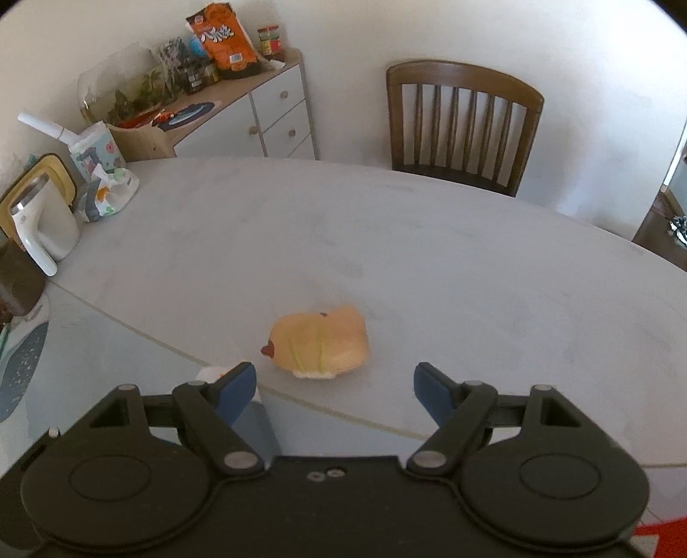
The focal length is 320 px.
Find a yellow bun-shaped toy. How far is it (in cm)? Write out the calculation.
Pixel: (311, 345)
Edges: (309, 313), (320, 378)
Size in pixels = sqrt((320 - 309)^2 + (378 - 313)^2) = 66 px
True size: about 4.7 cm
Distance from the camera = focal length * true size / size in pixels = 320 * 4.7 / 66 = 22.8 cm
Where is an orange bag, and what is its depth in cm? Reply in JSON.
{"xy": [223, 47], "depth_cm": 66.7}
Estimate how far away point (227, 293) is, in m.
0.304
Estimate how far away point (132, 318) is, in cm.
29.9
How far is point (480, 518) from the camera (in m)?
0.037
